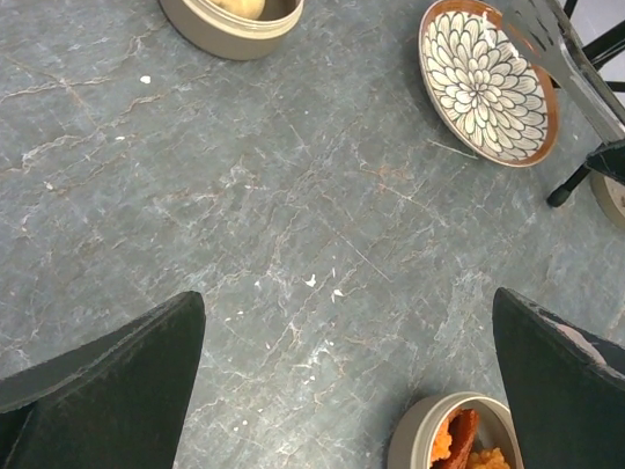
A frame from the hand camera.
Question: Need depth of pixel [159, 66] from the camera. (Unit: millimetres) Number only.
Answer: 405

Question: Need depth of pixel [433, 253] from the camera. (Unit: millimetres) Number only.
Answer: 474

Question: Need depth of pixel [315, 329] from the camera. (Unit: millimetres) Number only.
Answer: 398

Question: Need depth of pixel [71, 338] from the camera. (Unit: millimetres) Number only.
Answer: 325

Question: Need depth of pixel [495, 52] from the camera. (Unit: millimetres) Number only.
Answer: 585

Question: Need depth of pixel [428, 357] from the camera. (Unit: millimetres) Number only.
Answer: 438

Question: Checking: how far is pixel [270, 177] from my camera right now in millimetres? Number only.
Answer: 420

